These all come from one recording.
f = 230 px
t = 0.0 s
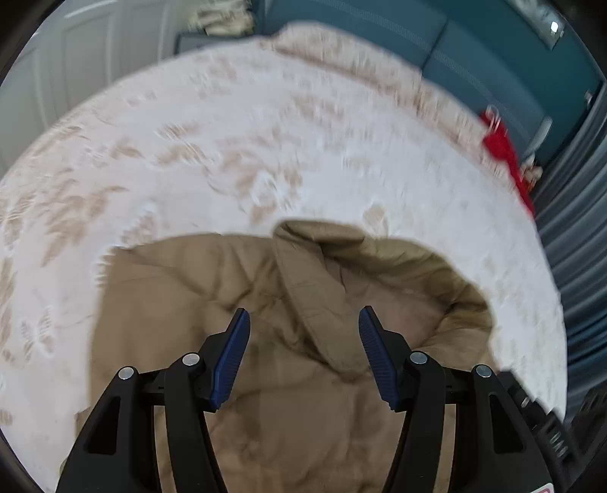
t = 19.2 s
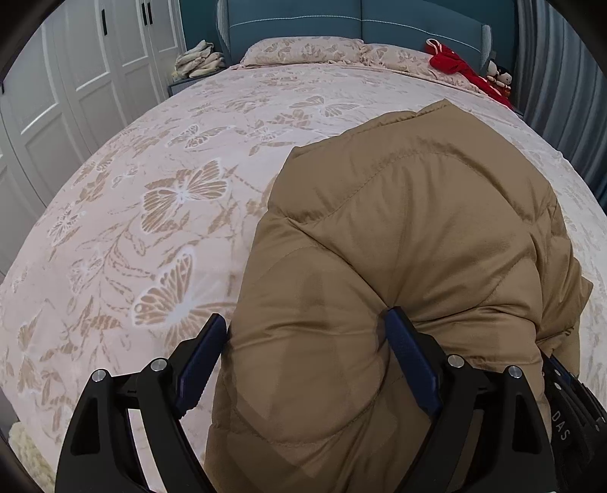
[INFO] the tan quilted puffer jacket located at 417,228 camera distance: 100 millimetres
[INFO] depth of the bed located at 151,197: 259 millimetres
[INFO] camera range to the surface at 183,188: 266 millimetres
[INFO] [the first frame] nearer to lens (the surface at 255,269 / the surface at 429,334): the surface at 255,269
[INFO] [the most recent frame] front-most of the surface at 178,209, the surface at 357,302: the surface at 357,302
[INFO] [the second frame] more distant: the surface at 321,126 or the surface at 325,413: the surface at 321,126
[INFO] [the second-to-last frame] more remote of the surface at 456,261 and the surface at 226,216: the surface at 456,261
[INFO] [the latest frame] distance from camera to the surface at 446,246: 93 millimetres
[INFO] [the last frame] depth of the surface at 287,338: 99 millimetres
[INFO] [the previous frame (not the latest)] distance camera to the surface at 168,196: 227 millimetres
